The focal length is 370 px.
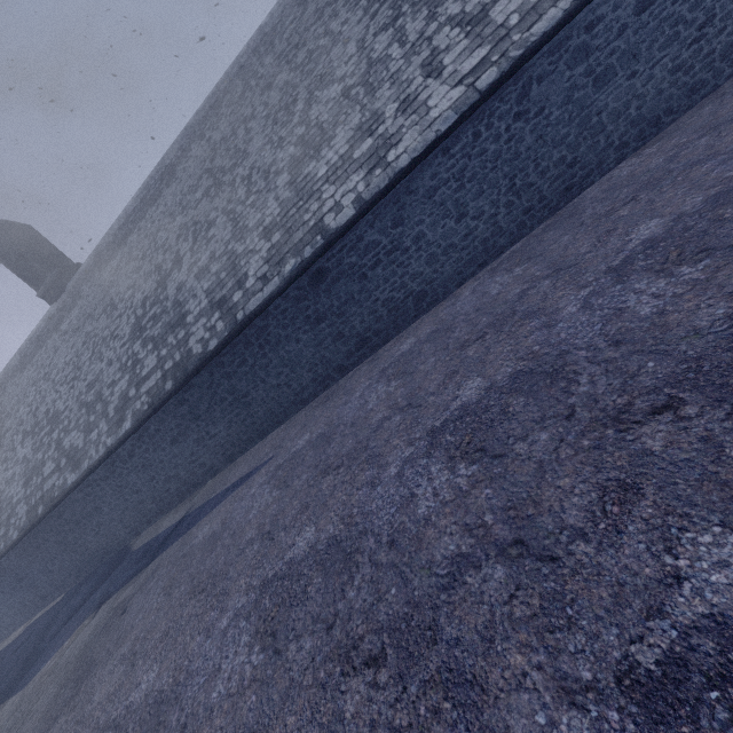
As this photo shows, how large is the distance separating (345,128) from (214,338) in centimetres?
615

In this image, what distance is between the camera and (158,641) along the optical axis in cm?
632

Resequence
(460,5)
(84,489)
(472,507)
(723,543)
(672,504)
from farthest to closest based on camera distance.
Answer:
1. (84,489)
2. (460,5)
3. (472,507)
4. (672,504)
5. (723,543)

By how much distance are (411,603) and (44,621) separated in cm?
1816

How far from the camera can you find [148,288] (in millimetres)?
12414

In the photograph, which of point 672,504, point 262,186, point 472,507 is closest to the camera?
point 672,504

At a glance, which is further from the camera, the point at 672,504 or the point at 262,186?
the point at 262,186

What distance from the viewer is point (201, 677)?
479cm

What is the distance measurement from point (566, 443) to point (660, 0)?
8.39 meters

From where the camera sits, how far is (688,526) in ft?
7.85

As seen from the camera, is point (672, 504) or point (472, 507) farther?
point (472, 507)

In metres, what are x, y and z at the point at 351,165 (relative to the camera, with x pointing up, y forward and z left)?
(4.62, 8.43, 0.36)

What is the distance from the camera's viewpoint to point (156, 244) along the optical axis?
12.8 m

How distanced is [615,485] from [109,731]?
25.1ft

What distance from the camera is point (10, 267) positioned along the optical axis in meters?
16.0

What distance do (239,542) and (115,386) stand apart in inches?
326

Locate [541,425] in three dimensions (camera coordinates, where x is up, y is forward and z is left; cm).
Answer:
(-63, 389, -185)

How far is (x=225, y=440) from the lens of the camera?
1127cm

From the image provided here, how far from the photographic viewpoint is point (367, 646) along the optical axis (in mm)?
3406

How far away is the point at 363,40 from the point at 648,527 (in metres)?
11.4

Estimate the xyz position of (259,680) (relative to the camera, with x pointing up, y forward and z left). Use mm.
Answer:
(-3458, 4031, 1178)

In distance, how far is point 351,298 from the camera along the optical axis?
909 centimetres

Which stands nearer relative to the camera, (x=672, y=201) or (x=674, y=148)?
(x=672, y=201)
